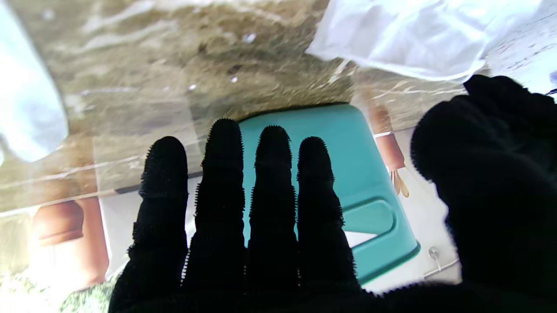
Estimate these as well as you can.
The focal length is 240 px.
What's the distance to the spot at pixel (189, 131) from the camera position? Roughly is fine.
21 centimetres
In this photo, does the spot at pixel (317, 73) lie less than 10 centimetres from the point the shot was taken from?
no
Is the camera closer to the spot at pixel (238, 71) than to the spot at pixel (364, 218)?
yes
